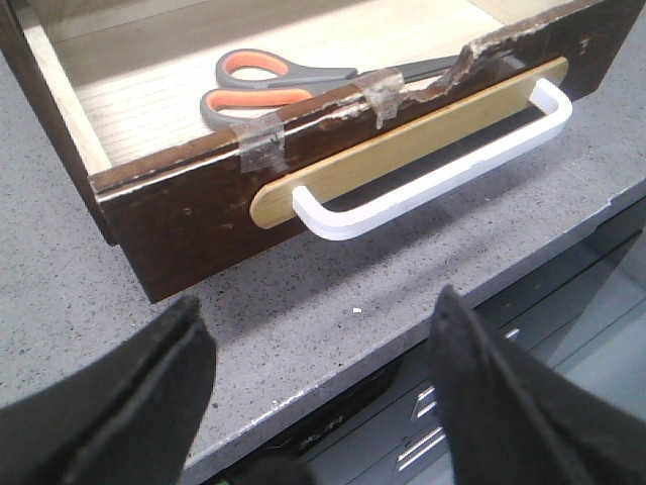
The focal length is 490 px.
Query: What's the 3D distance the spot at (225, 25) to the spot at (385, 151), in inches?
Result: My estimate is 8.2 in.
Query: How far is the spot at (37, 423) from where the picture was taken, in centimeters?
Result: Close to 6.6 cm.
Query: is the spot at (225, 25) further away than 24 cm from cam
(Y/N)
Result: Y
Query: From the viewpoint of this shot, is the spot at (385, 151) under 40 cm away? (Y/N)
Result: Y
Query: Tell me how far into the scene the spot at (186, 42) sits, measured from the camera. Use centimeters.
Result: Roughly 36.1 cm.
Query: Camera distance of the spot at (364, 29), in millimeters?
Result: The spot at (364, 29) sits about 376 mm away.
